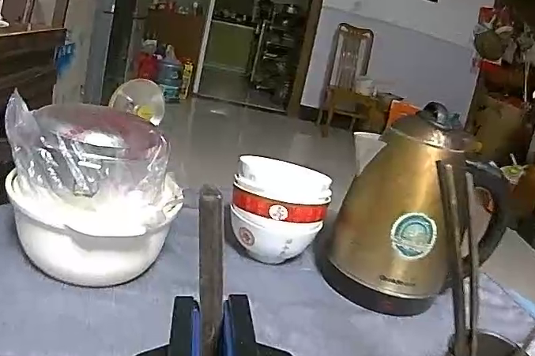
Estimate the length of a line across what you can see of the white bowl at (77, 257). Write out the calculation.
True span ≈ 14.9 cm
Edges: (15, 223), (163, 245)
Apparent span = √((163 − 15)² + (245 − 223)²) = 150 px
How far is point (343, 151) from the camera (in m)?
3.793
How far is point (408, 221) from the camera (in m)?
0.486
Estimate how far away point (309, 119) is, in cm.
472.9
